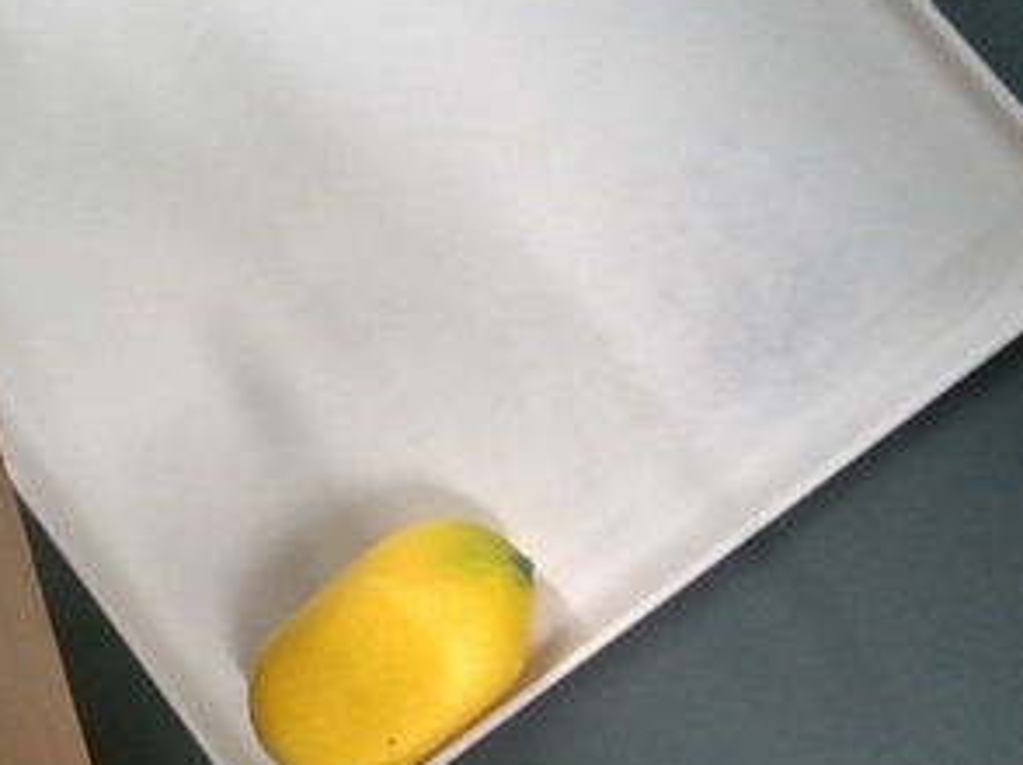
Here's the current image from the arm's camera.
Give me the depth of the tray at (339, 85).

The camera is 14.3 inches from the tray at (339, 85).

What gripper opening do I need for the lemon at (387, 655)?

1.9 inches or so.

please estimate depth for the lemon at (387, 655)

Close to 12.6 inches.

